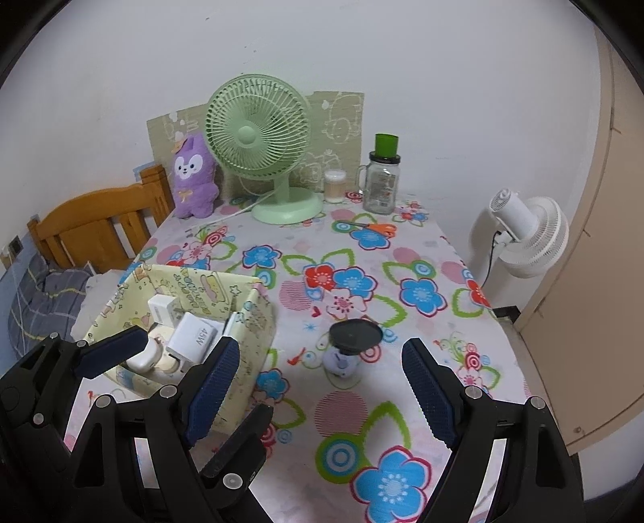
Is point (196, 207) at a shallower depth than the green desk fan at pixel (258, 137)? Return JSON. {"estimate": false}
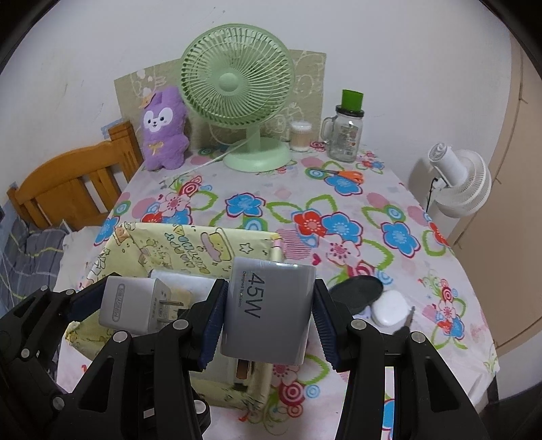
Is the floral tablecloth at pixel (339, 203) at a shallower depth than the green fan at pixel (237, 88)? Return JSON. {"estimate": false}
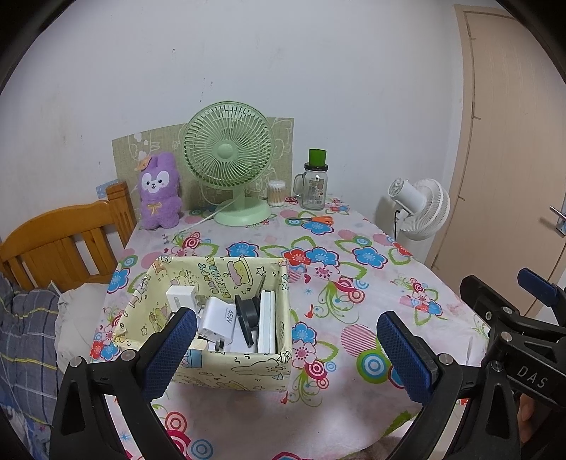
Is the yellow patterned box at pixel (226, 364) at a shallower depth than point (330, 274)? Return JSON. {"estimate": true}
